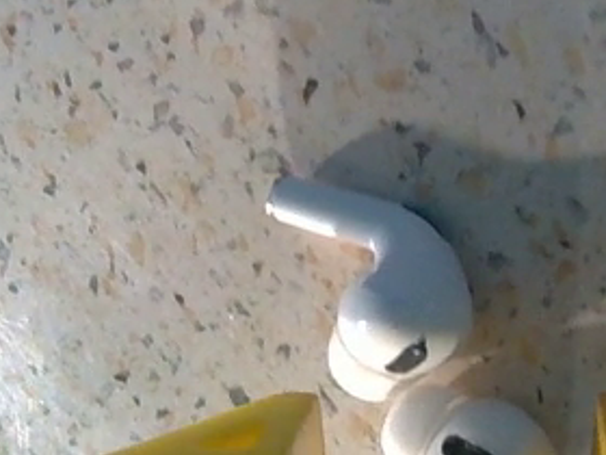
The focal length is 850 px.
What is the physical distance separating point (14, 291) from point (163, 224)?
3.7 centimetres

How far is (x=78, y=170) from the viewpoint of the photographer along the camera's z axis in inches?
5.51

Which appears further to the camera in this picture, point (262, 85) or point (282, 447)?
point (262, 85)

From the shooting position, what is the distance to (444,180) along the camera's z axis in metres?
0.105

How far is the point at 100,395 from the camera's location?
149 millimetres

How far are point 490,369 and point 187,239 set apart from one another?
4.9 centimetres

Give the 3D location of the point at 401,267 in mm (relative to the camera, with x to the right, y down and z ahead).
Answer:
(12, 5, 101)

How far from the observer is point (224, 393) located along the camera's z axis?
0.134 metres

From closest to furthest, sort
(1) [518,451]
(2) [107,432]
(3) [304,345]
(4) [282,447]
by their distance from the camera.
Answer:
(4) [282,447] → (1) [518,451] → (3) [304,345] → (2) [107,432]

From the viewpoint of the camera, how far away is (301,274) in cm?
12.0

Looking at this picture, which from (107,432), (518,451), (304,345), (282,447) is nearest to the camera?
(282,447)

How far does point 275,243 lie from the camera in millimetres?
122

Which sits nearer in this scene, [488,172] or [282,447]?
[282,447]

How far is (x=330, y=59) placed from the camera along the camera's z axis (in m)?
0.110

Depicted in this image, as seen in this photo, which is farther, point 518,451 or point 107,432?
point 107,432

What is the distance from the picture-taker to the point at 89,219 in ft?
0.462

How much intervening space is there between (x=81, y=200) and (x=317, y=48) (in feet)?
0.167

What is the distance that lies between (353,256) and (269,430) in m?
0.036

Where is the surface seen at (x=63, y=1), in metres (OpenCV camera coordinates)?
(-0.036, -0.035, 0.134)

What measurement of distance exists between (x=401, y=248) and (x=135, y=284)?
52 mm

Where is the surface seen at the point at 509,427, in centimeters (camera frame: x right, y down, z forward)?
(2.5, 2.4, 10.2)

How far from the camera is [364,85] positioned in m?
0.108
